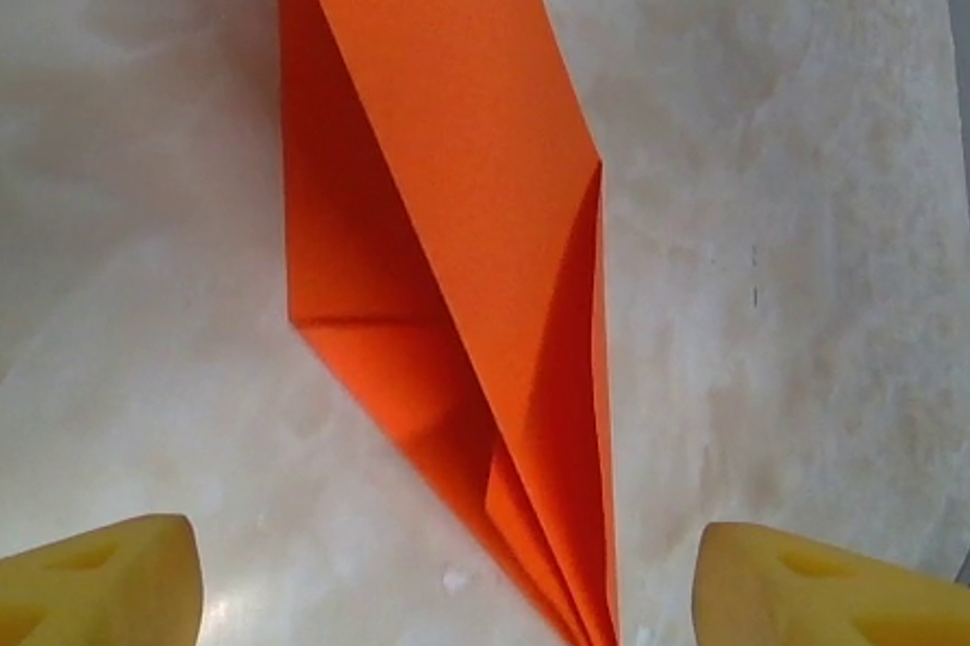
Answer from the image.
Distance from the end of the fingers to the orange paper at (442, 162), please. 64mm
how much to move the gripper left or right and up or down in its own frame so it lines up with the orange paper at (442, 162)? 1mm left and 25mm up
